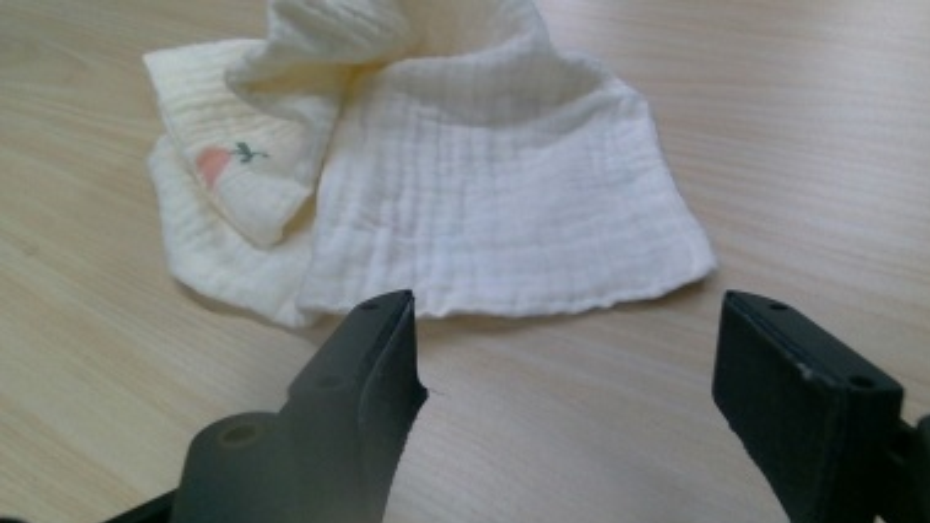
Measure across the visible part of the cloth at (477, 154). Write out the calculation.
Real span: about 21.1 cm
Opposite edges: (150, 168), (658, 147)
Apparent span = sqrt((658 - 150)^2 + (168 - 147)^2) = 508 px
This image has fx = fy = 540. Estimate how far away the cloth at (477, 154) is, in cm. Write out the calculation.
Depth = focal length * real span / apparent span = 540 * 21.1 / 508 = 22.4 cm
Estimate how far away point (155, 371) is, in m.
0.167
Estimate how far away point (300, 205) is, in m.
0.203
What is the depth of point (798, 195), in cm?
19.3
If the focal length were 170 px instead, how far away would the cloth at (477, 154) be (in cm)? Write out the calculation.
Depth = focal length * real span / apparent span = 170 * 21.1 / 508 = 7.1 cm
